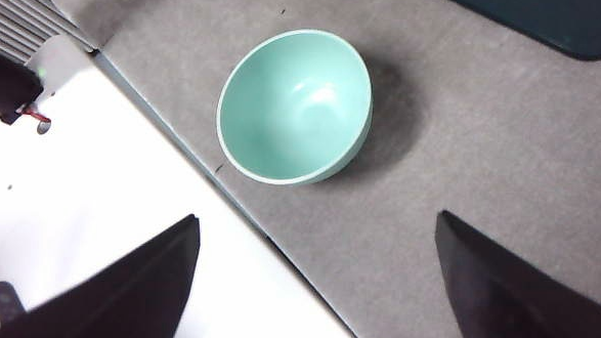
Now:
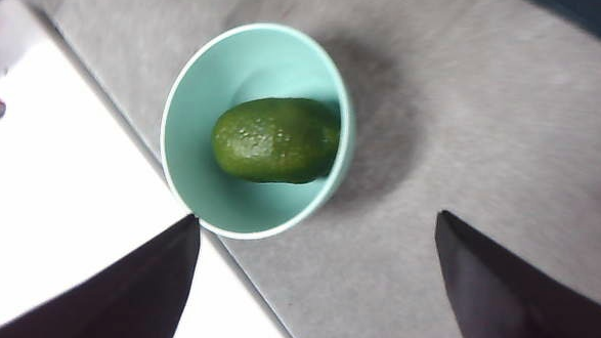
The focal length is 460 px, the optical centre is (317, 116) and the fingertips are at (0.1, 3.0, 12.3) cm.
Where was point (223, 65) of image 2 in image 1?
[267, 66]
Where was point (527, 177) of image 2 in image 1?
[498, 142]
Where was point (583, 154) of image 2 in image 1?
[537, 121]
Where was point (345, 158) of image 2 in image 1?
[364, 128]
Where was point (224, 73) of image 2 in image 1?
[266, 74]
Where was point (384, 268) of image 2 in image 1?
[392, 221]
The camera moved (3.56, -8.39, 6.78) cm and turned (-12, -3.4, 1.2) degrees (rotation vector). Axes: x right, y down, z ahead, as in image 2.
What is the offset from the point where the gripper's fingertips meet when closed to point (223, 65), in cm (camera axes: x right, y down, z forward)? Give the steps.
Same point in image 1: (267, 66)
Lens distortion: small
Corrected for the turn = (267, 66) rotated by (12, 3.4, -1.2) degrees = (291, -34)
Shift in y = -34 - 65 = -99 px
Pixels from centre = -34 - 116 = -150 px
Depth = (focal length × move down - pixels from centre × move ahead) / shift = (460 × (-8.39) - (-150) × 6.78) / (-99) = (-3859.4 - (-1017)) / (-99) = -2842.4 / (-99) = 28.7 cm
Right of the camera = (x - centre x) × depth / focal length = (223 - 317) × 28.7 / 460 = -5.9 cm
Down from the camera = (y - centre y) × depth / focal length = (65 - 116) × 28.7 / 460 = -3.2 cm
Offset = (right, down, depth) - fingertips = (-5.9, -3.2, 28.7) - (0.1, 3.0, 12.3) = (-6.0, -6.2, 16.4) cm
Between the fingers? no
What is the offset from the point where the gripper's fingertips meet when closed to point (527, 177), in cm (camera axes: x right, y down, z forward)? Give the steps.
Same point in image 1: (498, 142)
Lens distortion: small
Corrected for the turn = (498, 142) rotated by (12, 3.4, -1.2) degrees = (532, 40)
Shift in y = 40 - 177 = -137 px
Pixels from centre = 40 - 116 = -76 px
Depth = (focal length × move down - pixels from centre × move ahead) / shift = (460 × (-8.39) - (-76) × 6.78) / (-137) = (-3859.4 - (-515.28)) / (-137) = -3344.12 / (-137) = 24.4 cm
Right of the camera = (x - centre x) × depth / focal length = (527 - 317) × 24.4 / 460 = 11.1 cm
Down from the camera = (y - centre y) × depth / focal length = (177 - 116) × 24.4 / 460 = 3.2 cm
Offset = (right, down, depth) - fingertips = (11.1, 3.2, 24.4) - (0.1, 3.0, 12.3) = (11.0, 0.2, 12.1) cm
Between the fingers? no
